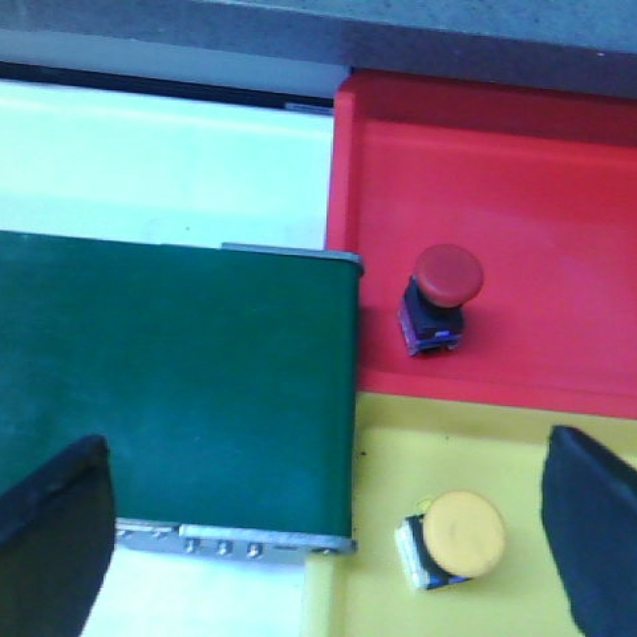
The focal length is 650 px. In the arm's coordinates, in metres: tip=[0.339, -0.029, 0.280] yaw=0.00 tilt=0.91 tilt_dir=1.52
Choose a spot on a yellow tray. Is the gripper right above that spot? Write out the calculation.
Yellow tray: pixel (424, 447)
Where the gripper would land: (308, 628)
Gap right in the image ~ 0.068 m
Gap up in the image ~ 0.095 m
Image right, in the arm's axes = (cos(yaw), sin(yaw)) = (cos(0.00), sin(0.00)) = (1.000, 0.000)
Image up, in the arm's axes = (-sin(yaw), cos(yaw)) = (0.000, 1.000)
Move = gap right * image right + gap up * image up = 0.068 * (1.000, 0.000) + 0.095 * (0.000, 1.000) = (0.068, 0.095) m
New position = tip + move = (0.339, -0.029) + (0.068, 0.095) = (0.407, 0.066) m
Distance to move = sqrt(0.068**2 + 0.095**2) = 0.117 m
Lined up (within 0.02 m)? 0.117 >= 0.02, so no
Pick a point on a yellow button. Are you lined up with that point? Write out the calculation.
Yellow button: pixel (461, 527)
Where the gripper would land: (308, 628)
Gap right in the image ~ 0.067 m
Gap up in the image ~ 0.034 m
Image right, in the arm's axes = (cos(yaw), sin(yaw)) = (cos(0.00), sin(0.00)) = (1.000, 0.000)
Image up, in the arm's axes = (-sin(yaw), cos(yaw)) = (0.000, 1.000)
Move = gap right * image right + gap up * image up = 0.067 * (1.000, 0.000) + 0.034 * (0.000, 1.000) = (0.067, 0.034) m
New position = tip + move = (0.339, -0.029) + (0.067, 0.034) = (0.406, 0.005) m
Distance to move = sqrt(0.067**2 + 0.034**2) = 0.075 m
Lined up (within 0.02 m)? 0.075 >= 0.02, so no
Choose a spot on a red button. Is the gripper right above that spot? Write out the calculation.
Red button: pixel (450, 272)
Where the gripper would land: (308, 628)
Gap right in the image ~ 0.074 m
Gap up in the image ~ 0.165 m
Image right, in the arm's axes = (cos(yaw), sin(yaw)) = (cos(0.00), sin(0.00)) = (1.000, 0.000)
Image up, in the arm's axes = (-sin(yaw), cos(yaw)) = (0.000, 1.000)
Move = gap right * image right + gap up * image up = 0.074 * (1.000, 0.000) + 0.165 * (0.000, 1.000) = (0.074, 0.165) m
New position = tip + move = (0.339, -0.029) + (0.074, 0.165) = (0.413, 0.136) m
Distance to move = sqrt(0.074**2 + 0.165**2) = 0.181 m
Lined up (within 0.02 m)? 0.181 >= 0.02, so no
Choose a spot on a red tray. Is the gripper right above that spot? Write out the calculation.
Red tray: pixel (603, 211)
Where the gripper would land: (308, 628)
Gap right in the image ~ 0.213 m
Gap up in the image ~ 0.273 m
Image right, in the arm's axes = (cos(yaw), sin(yaw)) = (cos(0.00), sin(0.00)) = (1.000, 0.000)
Image up, in the arm's axes = (-sin(yaw), cos(yaw)) = (0.000, 1.000)
Move = gap right * image right + gap up * image up = 0.213 * (1.000, 0.000) + 0.273 * (0.000, 1.000) = (0.213, 0.273) m
New position = tip + move = (0.339, -0.029) + (0.213, 0.273) = (0.552, 0.244) m
Distance to move = sqrt(0.213**2 + 0.273**2) = 0.346 m
Lined up (within 0.02 m)? 0.346 >= 0.02, so no
